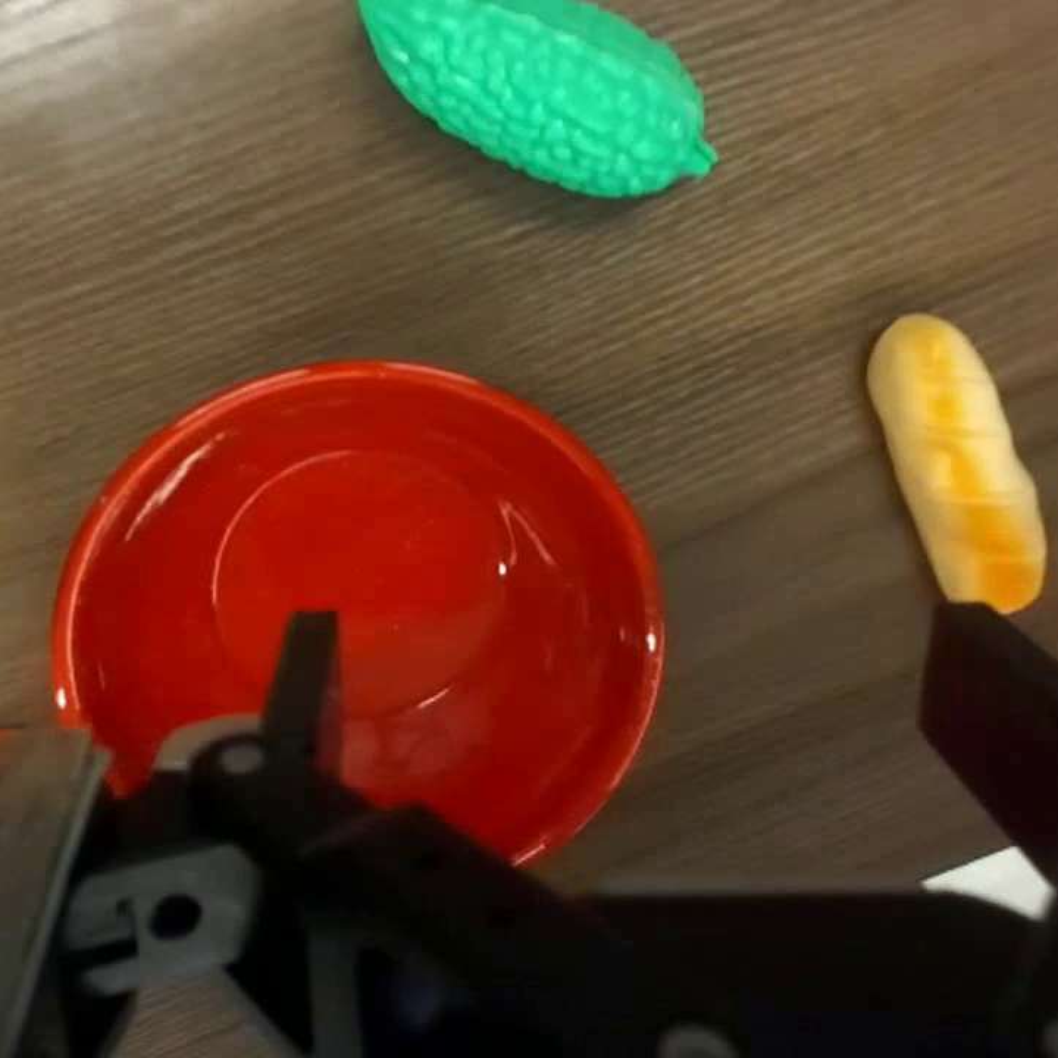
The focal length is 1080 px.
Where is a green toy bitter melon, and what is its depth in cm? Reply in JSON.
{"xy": [550, 94], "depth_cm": 26.1}
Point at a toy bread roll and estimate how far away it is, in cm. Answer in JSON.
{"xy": [961, 469], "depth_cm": 32.1}
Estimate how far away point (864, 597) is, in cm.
35.8
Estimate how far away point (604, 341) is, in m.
0.324
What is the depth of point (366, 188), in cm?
30.3
